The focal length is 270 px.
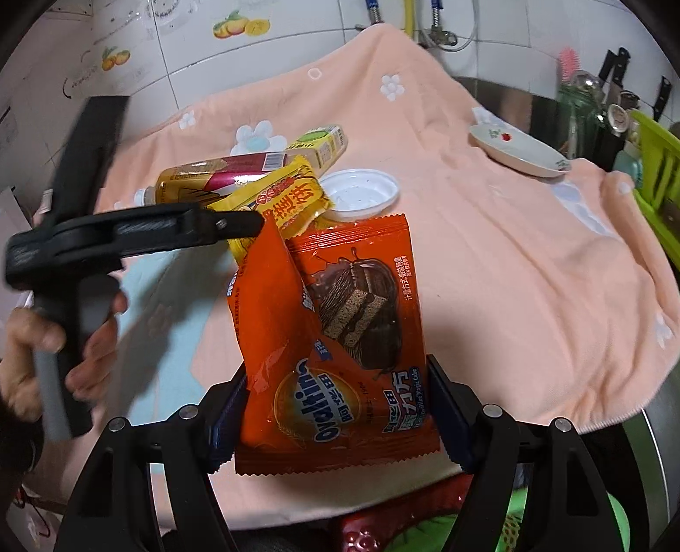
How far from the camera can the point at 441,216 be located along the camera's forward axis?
23.8cm

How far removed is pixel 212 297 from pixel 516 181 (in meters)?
0.378

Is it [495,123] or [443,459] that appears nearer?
[443,459]

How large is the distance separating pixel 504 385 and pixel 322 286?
122 millimetres

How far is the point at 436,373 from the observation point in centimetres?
9.6

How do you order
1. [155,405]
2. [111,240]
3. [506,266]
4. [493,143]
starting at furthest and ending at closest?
[493,143], [506,266], [155,405], [111,240]

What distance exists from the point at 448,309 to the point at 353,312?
0.091m

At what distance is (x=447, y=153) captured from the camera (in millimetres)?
325

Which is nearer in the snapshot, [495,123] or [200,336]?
[200,336]

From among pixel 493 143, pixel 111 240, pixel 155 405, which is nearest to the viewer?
pixel 111 240

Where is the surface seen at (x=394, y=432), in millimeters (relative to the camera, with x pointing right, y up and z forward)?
(23, -64, 95)

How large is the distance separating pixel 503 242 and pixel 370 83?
339 mm

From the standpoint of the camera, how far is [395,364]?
0.100 metres

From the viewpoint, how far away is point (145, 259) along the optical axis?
27.1cm

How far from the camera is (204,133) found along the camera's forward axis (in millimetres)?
374

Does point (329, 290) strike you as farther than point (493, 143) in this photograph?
No

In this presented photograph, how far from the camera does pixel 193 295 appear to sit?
0.214 m

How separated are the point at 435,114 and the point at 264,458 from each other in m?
0.462

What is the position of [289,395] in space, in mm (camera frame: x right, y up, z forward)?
(-18, -43, 88)

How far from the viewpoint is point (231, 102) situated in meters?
0.363

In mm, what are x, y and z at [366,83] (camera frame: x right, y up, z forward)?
(44, 317, 356)

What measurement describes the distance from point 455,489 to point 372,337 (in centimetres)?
9.7

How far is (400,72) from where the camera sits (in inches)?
13.24
